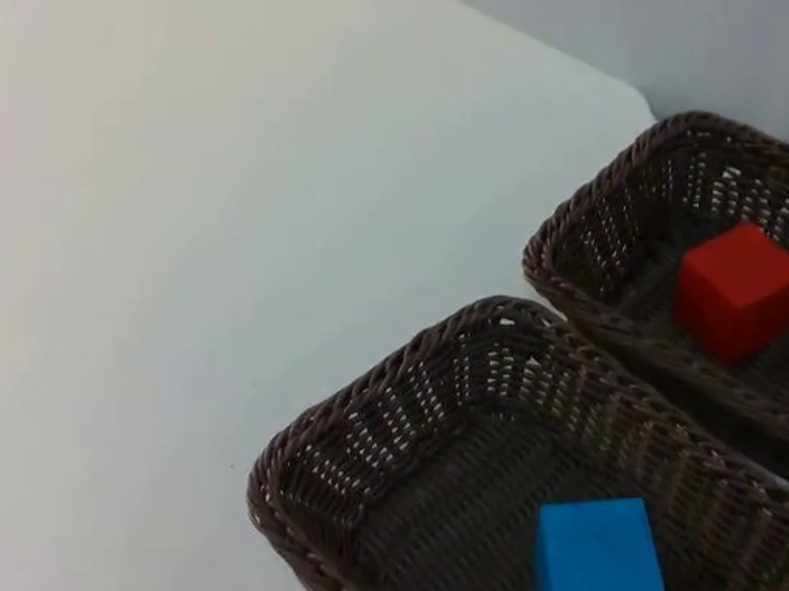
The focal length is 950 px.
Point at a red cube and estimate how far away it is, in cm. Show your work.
Location: (738, 291)
Endpoints: (694, 336), (778, 247)
Apparent size = sqrt((778 - 694)^2 + (336 - 247)^2) = 122 px
Physical size ≈ 6.6 cm
Distance from the camera = focal length * physical size / apparent size = 950 * 6.6 / 122 = 51.4 cm
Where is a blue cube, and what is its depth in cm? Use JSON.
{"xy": [596, 570], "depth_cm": 41.8}
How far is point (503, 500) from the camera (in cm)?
49.7
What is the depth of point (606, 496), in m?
0.500
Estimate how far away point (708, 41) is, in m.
0.669
